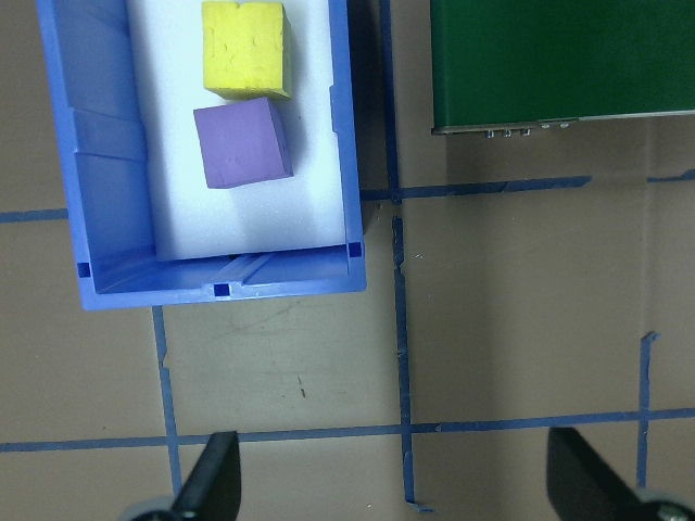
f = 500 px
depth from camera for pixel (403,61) 45.8 cm
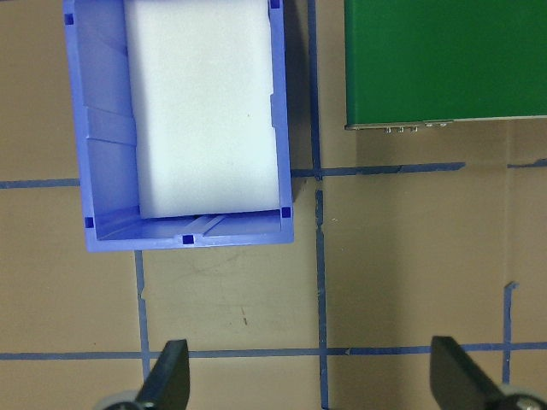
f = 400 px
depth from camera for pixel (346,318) 52.2 cm
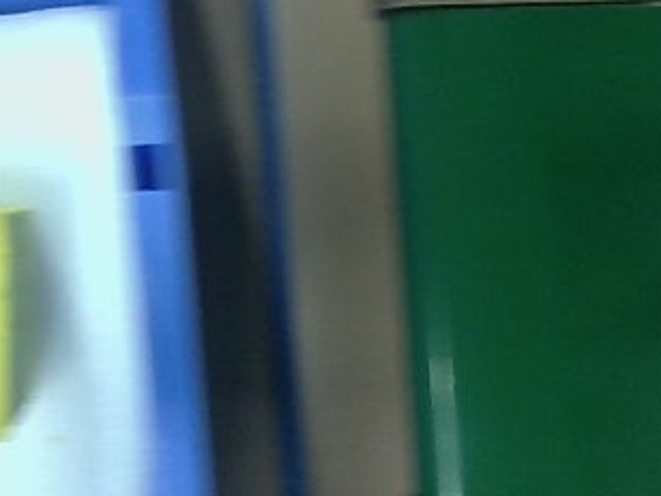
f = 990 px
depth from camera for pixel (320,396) 36.7 cm
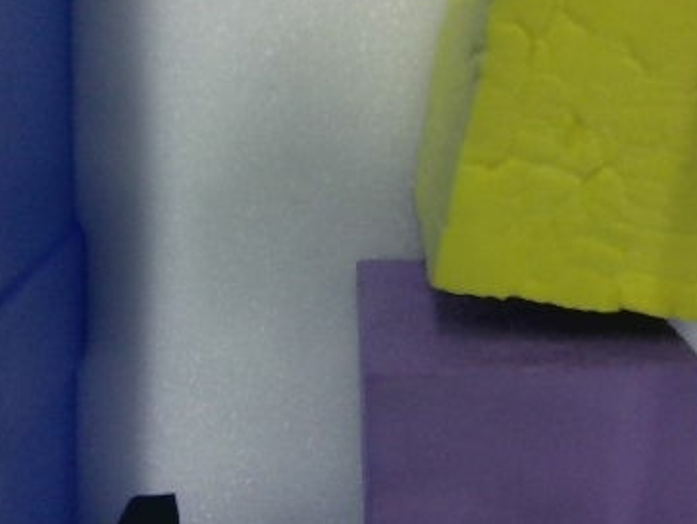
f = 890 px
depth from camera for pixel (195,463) 22.4 cm
